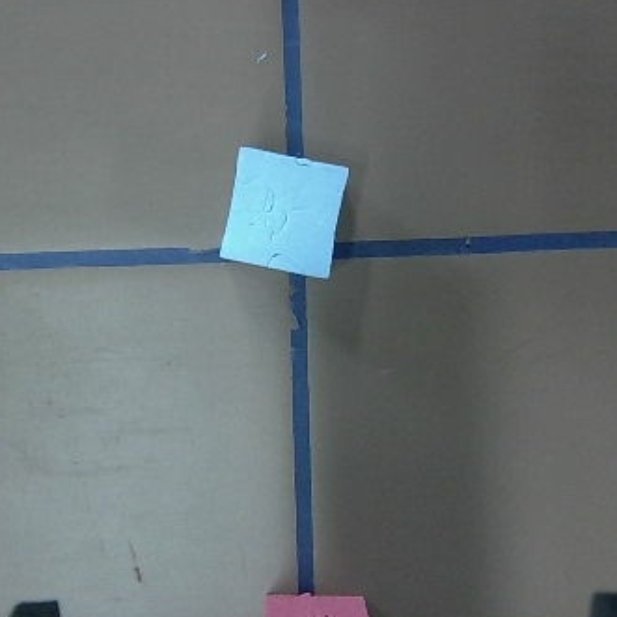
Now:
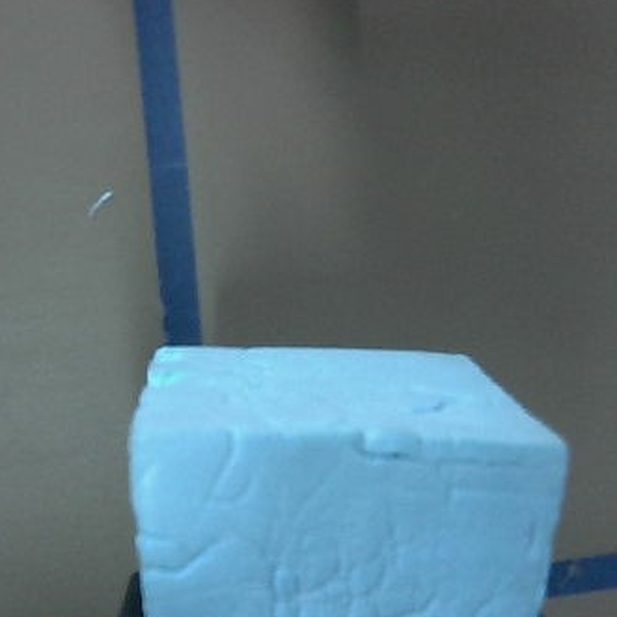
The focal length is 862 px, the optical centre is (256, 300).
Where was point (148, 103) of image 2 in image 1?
[284, 15]
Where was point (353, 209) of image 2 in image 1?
[376, 69]
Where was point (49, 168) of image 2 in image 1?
[239, 44]
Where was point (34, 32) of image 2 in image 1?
out of view
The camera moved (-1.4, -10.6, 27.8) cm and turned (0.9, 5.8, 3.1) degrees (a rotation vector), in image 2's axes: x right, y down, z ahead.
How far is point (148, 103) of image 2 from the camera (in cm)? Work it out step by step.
Match in image 1: (284, 15)
Lens distortion: small
Corrected for the turn = (284, 15) rotated by (-0.9, -5.8, -3.1) degrees = (182, 30)
Disparity in y = 30 - 103 = -73 px
Pixels from centre = 30 - 300 = -270 px
Depth = (focal length * move down - pixels from centre * move ahead) / disparity = (862 * (-10.6) - (-270) * 27.8) / (-73) = (-9137.2 - (-7506)) / (-73) = -1631.2 / (-73) = 22.3 cm
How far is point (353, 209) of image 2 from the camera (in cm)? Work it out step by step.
Match in image 1: (376, 69)
Lens distortion: small
Corrected for the turn = (376, 69) rotated by (-0.9, -5.8, -3.1) degrees = (276, 82)
Disparity in y = 82 - 209 = -127 px
Pixels from centre = 82 - 300 = -218 px
Depth = (focal length * move down - pixels from centre * move ahead) / disparity = (862 * (-10.6) - (-218) * 27.8) / (-127) = (-9137.2 - (-6060.4)) / (-127) = -3076.8 / (-127) = 24.2 cm
